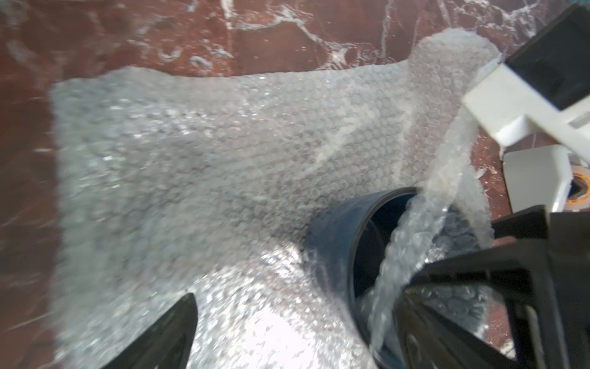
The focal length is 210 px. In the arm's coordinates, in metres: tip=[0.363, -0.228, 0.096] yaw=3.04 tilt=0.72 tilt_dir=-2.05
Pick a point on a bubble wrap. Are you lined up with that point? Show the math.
Bubble wrap: pixel (203, 168)
Spot straight below the gripper: (263, 268)
Gap right in the picture ≈ -0.052 m
Gap up in the picture ≈ 0.075 m
Picture right, in the arm's axes = (cos(yaw), sin(yaw)) = (cos(3.04), sin(3.04)) = (-0.995, 0.101)
Picture up, in the arm's axes = (-sin(yaw), cos(yaw)) = (-0.101, -0.995)
Move = gap right × picture right + gap up × picture up = -0.052 × (-0.995, 0.101) + 0.075 × (-0.101, -0.995) = (0.044, -0.080) m
Goal = tip + move = (0.363, -0.228) + (0.044, -0.080) = (0.407, -0.308) m
Distance to move = √(0.044² + (-0.080)²) = 0.091 m
Lined up (within 0.02 m)? 0.091 ≥ 0.02, so no
